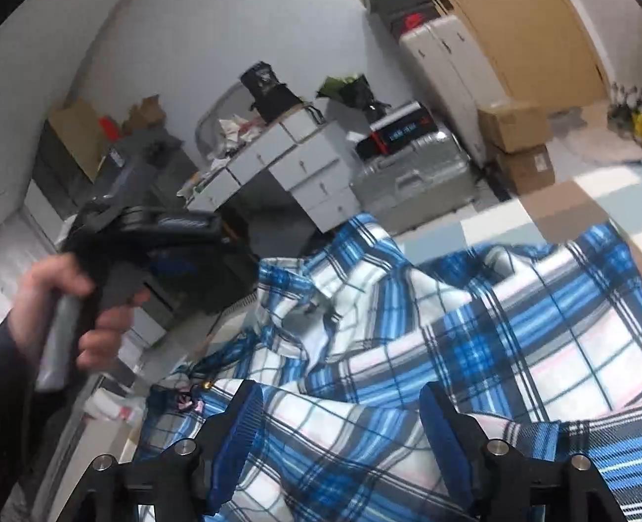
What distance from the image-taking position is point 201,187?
4.956ft

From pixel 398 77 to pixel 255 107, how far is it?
2.391ft

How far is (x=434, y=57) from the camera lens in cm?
93.8

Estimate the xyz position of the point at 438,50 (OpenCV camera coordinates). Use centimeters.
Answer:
(43.3, -84.2, 91.9)

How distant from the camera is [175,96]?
1.639 m

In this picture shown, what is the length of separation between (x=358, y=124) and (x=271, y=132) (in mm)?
446

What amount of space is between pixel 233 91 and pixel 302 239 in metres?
0.980

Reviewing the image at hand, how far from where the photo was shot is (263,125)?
4.528 feet

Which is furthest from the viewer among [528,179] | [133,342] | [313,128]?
[133,342]

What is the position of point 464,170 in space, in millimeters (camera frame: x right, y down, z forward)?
(509, -341, 983)

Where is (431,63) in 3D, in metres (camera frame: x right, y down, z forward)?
(0.410, -0.793, 0.955)

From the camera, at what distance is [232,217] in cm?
175.5

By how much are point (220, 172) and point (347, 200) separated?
0.652m

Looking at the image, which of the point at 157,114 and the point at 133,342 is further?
the point at 133,342

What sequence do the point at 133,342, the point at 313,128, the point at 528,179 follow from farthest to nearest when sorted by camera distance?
1. the point at 133,342
2. the point at 313,128
3. the point at 528,179

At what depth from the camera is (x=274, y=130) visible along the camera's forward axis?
4.248ft

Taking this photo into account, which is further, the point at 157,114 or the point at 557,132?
the point at 157,114

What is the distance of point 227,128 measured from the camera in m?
1.518

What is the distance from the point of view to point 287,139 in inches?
51.35

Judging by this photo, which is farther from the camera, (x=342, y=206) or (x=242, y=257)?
(x=242, y=257)

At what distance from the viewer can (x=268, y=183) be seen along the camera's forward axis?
63.51 inches

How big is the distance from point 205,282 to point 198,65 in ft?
4.779

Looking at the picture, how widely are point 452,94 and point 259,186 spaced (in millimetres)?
1093
